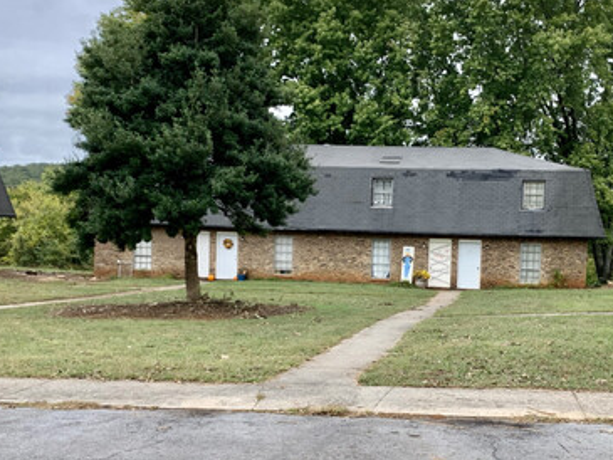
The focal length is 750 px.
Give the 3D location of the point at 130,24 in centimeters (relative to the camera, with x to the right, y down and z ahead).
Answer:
(-397, -467, 1847)

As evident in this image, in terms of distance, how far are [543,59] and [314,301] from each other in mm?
22957

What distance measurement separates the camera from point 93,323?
1587cm

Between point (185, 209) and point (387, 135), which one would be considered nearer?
point (185, 209)

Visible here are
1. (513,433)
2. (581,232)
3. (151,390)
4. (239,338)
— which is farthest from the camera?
(581,232)

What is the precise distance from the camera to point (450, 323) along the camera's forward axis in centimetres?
1584

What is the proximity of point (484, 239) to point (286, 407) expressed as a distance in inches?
1034

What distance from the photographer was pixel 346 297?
23.7 m

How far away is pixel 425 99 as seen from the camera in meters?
42.5

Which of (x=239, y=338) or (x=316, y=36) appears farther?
(x=316, y=36)

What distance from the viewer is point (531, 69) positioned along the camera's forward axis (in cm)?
3867

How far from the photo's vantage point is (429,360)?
33.3 feet

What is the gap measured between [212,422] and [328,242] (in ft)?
89.2

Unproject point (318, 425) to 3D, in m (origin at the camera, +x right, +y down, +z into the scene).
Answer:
(0.10, 1.77, 6.75)

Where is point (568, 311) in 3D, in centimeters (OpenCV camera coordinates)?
(662, 204, 1838)

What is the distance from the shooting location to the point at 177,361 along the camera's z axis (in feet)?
34.0

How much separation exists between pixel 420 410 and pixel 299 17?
39.4 m

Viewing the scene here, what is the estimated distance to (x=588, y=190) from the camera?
104ft

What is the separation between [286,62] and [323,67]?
215cm

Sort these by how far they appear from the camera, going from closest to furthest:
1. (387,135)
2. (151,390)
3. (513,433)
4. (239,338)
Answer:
(513,433), (151,390), (239,338), (387,135)

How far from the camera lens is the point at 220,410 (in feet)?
24.6

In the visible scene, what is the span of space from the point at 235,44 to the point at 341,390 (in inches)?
464

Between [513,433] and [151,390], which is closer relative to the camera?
[513,433]
